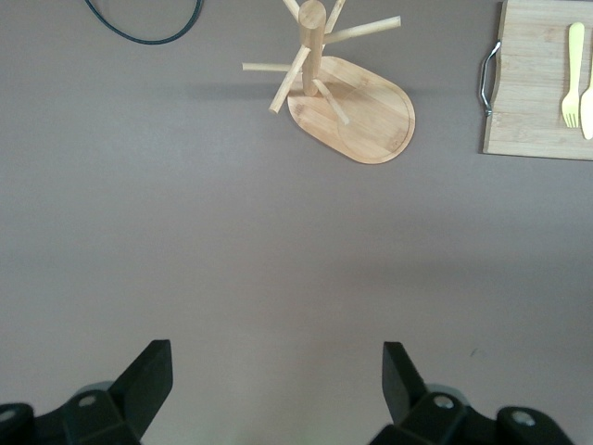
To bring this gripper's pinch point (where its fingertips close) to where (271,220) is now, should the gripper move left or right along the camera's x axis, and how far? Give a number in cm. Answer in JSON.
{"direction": "left", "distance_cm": 3.9}

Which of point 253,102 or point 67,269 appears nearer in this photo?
point 253,102

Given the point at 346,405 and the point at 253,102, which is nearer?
the point at 253,102

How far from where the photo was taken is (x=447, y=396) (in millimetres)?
107

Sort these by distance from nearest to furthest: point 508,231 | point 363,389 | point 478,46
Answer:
point 478,46 < point 508,231 < point 363,389

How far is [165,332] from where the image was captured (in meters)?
0.661

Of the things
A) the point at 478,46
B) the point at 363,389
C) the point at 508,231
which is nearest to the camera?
the point at 478,46

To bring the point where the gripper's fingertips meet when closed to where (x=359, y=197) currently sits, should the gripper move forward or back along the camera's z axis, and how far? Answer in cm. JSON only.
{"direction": "forward", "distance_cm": 45.6}

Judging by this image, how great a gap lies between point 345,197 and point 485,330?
1.163 feet

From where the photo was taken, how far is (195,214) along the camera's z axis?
0.628 metres

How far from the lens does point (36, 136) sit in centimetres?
61.3

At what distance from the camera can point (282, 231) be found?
631mm

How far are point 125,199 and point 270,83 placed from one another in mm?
320

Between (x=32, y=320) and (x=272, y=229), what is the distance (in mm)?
480

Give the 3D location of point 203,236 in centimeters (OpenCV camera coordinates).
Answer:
(-16.9, 1.8, 63.4)

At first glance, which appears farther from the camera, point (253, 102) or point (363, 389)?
point (363, 389)

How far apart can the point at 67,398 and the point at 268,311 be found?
42.8 cm

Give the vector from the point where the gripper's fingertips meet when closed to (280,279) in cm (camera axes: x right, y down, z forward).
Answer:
(-2.4, 3.2, 47.9)

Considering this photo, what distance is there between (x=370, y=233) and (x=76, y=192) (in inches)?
20.47

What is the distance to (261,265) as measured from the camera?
2.100 feet

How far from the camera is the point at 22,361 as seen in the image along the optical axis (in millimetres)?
673

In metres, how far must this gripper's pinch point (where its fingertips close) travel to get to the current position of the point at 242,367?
0.551

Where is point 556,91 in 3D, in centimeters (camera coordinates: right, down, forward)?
(41.4, -21.8, 57.4)

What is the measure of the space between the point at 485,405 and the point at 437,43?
65.6 cm

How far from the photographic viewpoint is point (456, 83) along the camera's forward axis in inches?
23.26

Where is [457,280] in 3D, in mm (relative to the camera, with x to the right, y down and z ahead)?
(282, 96, 639)

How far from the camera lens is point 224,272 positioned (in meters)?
0.643
